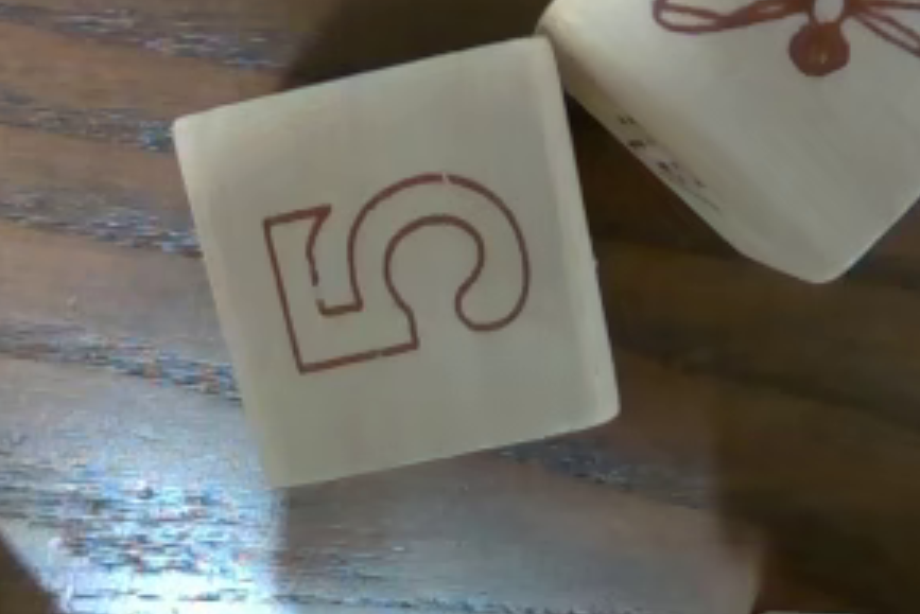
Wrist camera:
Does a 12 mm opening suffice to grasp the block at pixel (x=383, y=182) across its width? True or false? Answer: False.
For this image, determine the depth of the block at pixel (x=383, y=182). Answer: 77 mm.
